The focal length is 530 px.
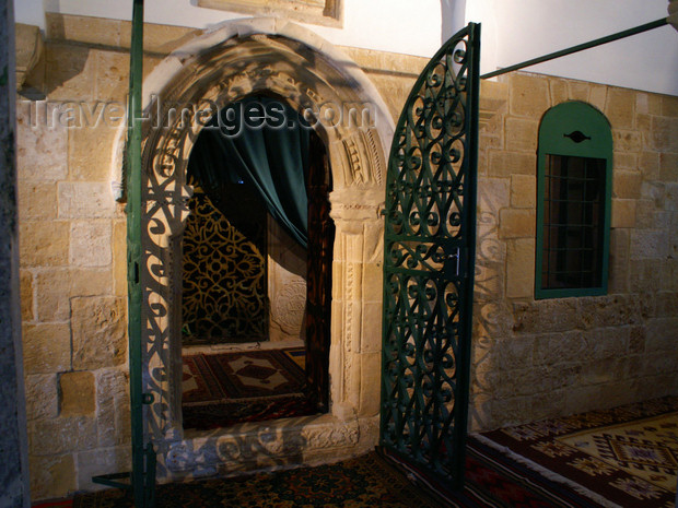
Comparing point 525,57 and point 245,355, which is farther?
point 245,355

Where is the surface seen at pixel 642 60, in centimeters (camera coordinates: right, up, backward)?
(227, 145, -393)

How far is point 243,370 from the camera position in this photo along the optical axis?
15.6 feet

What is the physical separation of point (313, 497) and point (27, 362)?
153 cm

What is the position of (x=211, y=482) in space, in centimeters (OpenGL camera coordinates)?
(-67, -121, -278)

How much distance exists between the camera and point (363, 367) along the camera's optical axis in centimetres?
312

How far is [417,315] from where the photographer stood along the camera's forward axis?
9.08 feet

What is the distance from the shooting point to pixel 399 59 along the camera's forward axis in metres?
3.07

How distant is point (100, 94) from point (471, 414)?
290cm

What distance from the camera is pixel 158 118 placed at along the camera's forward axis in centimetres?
259

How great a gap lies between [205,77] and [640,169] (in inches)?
128

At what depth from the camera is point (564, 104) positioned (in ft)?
12.0

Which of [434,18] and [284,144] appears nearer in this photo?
[434,18]

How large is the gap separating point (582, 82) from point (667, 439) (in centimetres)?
249

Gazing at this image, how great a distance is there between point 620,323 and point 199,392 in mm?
3287

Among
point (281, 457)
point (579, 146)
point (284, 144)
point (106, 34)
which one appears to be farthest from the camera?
point (284, 144)

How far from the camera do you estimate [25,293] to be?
245 centimetres

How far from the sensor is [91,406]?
8.52ft

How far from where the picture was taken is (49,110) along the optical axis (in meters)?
2.45

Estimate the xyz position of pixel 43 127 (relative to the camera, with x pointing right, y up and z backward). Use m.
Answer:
(-1.37, 0.59, -2.44)

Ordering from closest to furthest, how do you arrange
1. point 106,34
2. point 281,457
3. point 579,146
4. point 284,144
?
point 106,34
point 281,457
point 579,146
point 284,144

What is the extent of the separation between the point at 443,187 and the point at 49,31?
1979mm

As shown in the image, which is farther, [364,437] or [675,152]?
[675,152]
